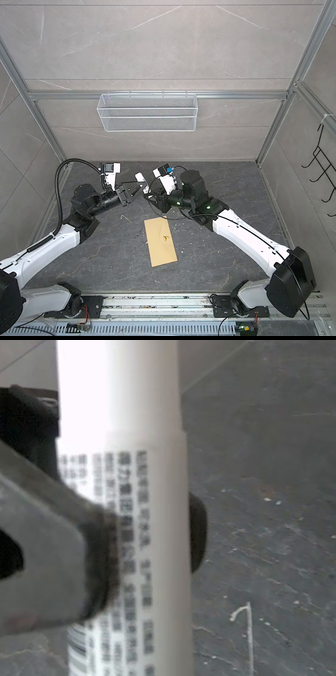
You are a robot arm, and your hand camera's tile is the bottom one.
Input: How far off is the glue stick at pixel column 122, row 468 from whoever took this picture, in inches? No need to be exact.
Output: About 3 in.
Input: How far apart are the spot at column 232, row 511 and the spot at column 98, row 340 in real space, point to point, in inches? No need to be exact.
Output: I'd say 18 in.
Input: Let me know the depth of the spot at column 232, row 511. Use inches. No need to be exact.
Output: The depth is 20 in.
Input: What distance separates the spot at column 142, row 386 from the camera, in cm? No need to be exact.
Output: That's 7 cm.
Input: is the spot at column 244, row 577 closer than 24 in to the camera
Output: yes
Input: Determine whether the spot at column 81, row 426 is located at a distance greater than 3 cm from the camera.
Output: yes
